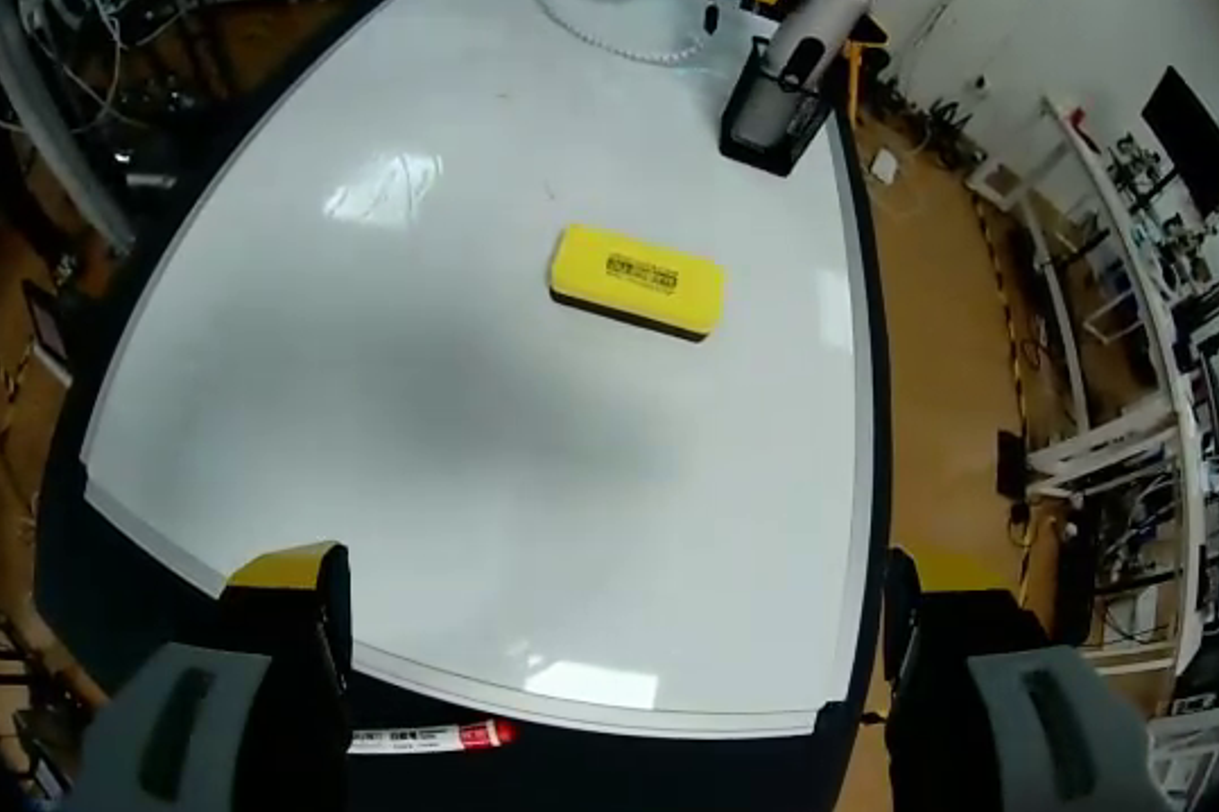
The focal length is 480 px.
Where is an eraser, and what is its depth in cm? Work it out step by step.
Pixel: (634, 286)
Edge pixels: (553, 257), (723, 306)
Size in pixels = √((723 - 553)² + (306 - 257)²) = 177 px
Physical size ≈ 11.2 cm
Depth = focal length · physical size / size in pixels = 480 · 11.2 / 177 = 30.4 cm
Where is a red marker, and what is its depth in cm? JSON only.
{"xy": [426, 736], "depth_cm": 18.0}
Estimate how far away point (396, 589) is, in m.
0.217
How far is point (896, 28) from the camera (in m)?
1.742
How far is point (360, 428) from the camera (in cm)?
25.1
